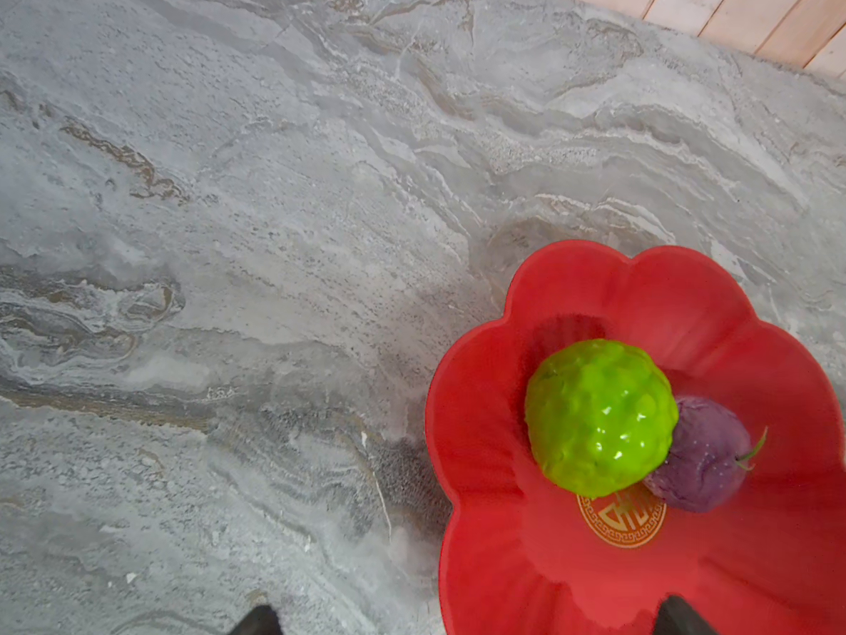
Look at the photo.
estimated width of the bumpy lime-green ball seen at [602, 416]: 70 millimetres
dist the bowl seen at [559, 570] to the purple ball seen at [702, 472]: 87 millimetres
